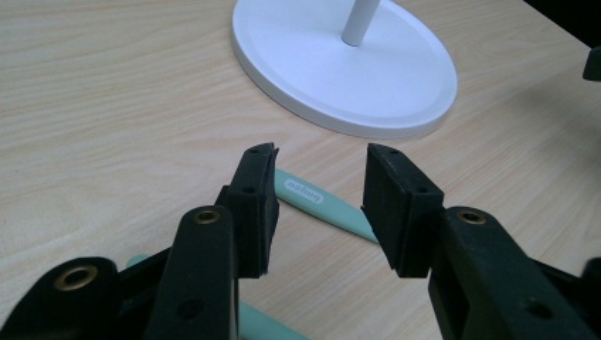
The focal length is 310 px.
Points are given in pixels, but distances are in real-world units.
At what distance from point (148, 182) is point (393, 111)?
6.98 inches

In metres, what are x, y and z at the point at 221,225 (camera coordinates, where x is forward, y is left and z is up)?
(0.071, 0.018, -0.013)

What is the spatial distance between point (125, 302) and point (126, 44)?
21.6 cm

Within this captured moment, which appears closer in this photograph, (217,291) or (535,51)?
(217,291)

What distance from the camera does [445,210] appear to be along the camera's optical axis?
0.076 meters

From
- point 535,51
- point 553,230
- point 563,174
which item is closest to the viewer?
point 553,230

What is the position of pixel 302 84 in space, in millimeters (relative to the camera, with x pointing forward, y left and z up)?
(226, -3, 63)

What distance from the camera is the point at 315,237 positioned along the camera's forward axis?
0.175 m

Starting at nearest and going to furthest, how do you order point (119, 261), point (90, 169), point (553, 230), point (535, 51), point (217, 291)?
point (217, 291) < point (119, 261) < point (90, 169) < point (553, 230) < point (535, 51)

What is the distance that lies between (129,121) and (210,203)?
0.074 meters

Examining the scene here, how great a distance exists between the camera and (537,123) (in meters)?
0.299

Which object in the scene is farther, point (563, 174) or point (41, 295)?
point (563, 174)

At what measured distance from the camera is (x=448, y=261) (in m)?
0.073

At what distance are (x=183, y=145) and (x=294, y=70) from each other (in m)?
0.101

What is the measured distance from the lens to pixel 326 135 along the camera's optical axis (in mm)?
220

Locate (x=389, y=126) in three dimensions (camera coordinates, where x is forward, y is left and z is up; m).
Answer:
(0.223, -0.066, 0.031)

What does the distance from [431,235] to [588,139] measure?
1.133ft

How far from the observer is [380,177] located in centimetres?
9.5

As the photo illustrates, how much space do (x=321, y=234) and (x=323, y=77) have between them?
4.90 inches

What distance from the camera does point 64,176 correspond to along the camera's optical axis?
159mm

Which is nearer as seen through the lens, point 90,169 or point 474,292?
point 474,292

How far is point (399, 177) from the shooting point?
0.278 feet

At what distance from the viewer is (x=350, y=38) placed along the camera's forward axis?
26.5 cm
